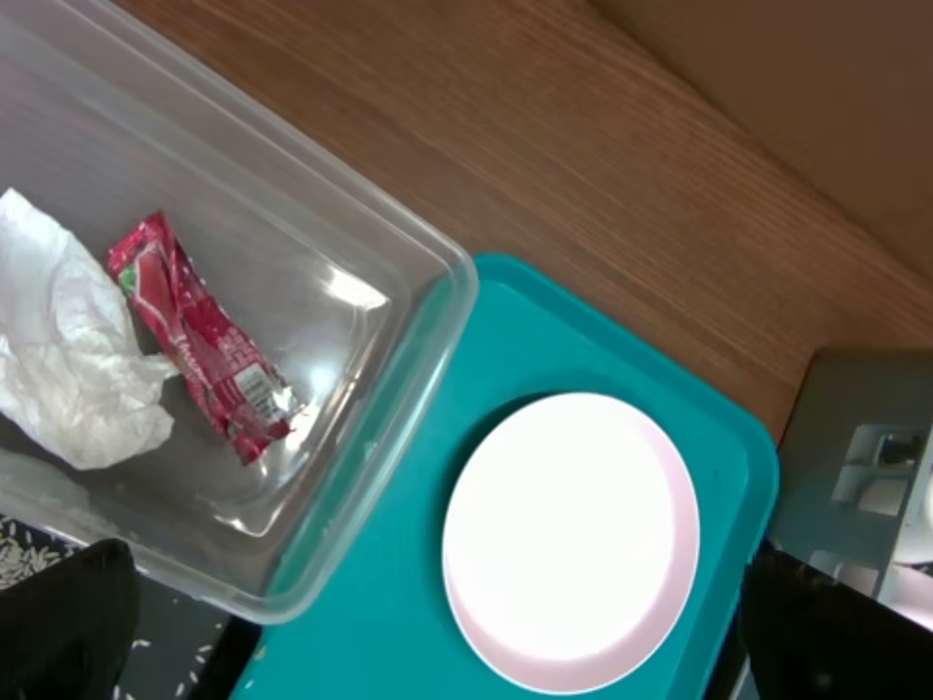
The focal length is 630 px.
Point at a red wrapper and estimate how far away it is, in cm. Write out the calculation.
Location: (240, 391)
Endpoints: (128, 237), (274, 439)
Apparent span = √((274 - 128)² + (439 - 237)²) = 249 px
Actual span ≈ 12.7 cm
Distance from the camera = focal length × actual span / apparent span = 630 × 12.7 / 249 = 32.1 cm
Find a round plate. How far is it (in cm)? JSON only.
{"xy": [572, 518], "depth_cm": 41.6}
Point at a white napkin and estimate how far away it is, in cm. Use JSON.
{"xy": [24, 339], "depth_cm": 28.5}
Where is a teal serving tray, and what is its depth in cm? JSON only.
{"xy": [374, 648], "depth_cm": 36.9}
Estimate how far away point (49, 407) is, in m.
0.287
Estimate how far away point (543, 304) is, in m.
0.418
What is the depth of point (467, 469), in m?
0.380
